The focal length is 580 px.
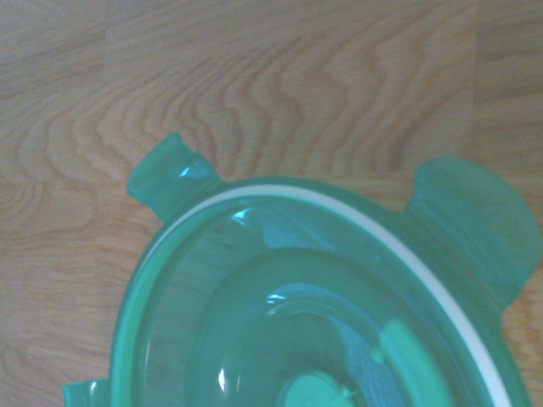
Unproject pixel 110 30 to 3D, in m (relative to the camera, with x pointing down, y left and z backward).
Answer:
(-0.086, 0.079, -0.288)

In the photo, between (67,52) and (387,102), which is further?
(67,52)

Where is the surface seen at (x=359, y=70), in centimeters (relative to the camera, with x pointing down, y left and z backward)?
(-4.3, -2.8, -18.8)

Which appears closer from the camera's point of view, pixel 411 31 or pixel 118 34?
pixel 411 31

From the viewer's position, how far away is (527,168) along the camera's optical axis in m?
0.152

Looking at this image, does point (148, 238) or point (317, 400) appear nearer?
point (317, 400)

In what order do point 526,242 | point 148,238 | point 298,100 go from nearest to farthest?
point 526,242, point 298,100, point 148,238

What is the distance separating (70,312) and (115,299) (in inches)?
1.71

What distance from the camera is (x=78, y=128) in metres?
0.306

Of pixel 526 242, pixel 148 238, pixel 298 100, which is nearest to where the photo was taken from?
pixel 526 242

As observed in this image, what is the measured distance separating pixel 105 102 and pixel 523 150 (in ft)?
0.676

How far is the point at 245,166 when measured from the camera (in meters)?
0.221

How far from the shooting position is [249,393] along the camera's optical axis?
0.208 m

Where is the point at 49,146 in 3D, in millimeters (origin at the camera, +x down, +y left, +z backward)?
(-32, 126, -328)

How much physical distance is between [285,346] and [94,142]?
6.25 inches

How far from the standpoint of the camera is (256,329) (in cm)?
20.5

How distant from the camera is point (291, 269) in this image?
19.3 centimetres

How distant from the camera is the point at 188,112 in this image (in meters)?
0.246

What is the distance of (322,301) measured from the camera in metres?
0.186

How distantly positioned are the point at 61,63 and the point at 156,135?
3.96 inches

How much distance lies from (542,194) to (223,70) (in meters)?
0.131

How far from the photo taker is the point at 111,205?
28.3cm

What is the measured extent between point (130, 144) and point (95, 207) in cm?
4.2
